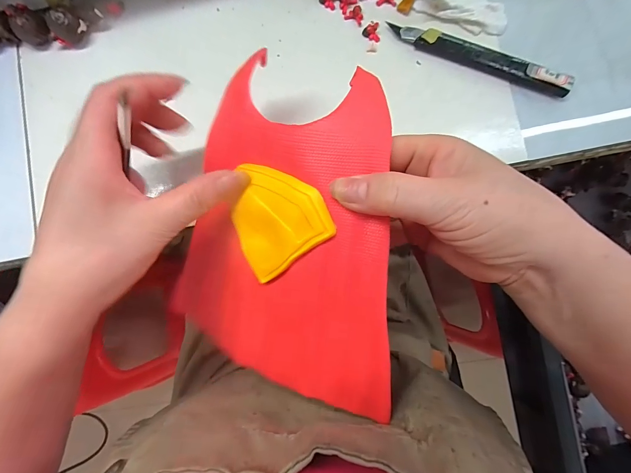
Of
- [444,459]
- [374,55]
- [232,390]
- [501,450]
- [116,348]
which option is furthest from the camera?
[116,348]

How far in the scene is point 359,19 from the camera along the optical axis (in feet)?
0.862

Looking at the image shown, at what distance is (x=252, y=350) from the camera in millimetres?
238

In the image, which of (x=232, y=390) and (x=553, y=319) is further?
(x=232, y=390)

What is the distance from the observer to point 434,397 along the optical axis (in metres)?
0.202

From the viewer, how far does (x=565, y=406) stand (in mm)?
394

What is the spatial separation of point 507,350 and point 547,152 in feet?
1.243

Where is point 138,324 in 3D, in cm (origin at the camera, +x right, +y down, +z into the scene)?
(-57.8, 28.9, 104.2)

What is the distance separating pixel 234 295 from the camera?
236 mm

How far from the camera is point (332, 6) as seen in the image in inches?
10.44

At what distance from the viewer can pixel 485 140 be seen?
24.9cm

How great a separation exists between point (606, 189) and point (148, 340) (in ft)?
4.034

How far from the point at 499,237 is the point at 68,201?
21.0cm

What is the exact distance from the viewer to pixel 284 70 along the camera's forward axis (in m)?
0.262

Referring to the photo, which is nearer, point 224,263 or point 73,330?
point 73,330

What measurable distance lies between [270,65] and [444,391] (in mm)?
275

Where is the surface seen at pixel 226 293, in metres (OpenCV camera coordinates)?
(-0.067, 0.042, 0.239)

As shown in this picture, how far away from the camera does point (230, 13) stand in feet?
0.891

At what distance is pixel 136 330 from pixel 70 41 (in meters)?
0.979

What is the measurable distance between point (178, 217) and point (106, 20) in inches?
8.71

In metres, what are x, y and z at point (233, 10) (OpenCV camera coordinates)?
(-0.070, -0.192, 0.271)

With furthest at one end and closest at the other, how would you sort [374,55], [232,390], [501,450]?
[374,55]
[232,390]
[501,450]
